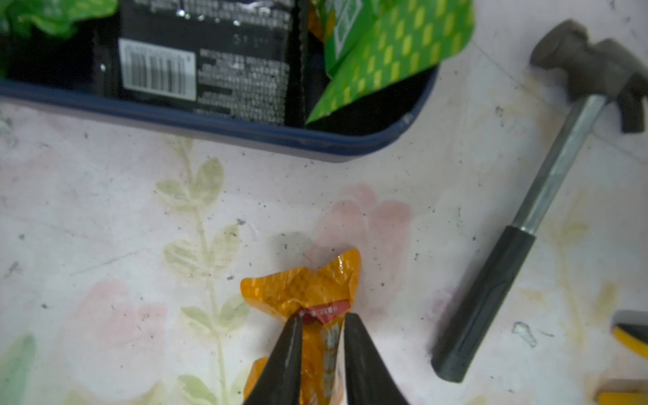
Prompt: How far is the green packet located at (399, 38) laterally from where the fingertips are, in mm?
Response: Should be 19 millimeters right.

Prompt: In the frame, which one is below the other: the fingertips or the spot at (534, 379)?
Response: In the frame, the spot at (534, 379) is below the fingertips.

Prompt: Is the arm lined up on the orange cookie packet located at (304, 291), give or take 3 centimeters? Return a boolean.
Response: true

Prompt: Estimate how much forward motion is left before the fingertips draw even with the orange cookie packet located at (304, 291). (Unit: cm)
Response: Close to 0.8 centimeters.

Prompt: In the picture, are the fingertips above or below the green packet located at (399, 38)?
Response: In the picture, the fingertips are below the green packet located at (399, 38).

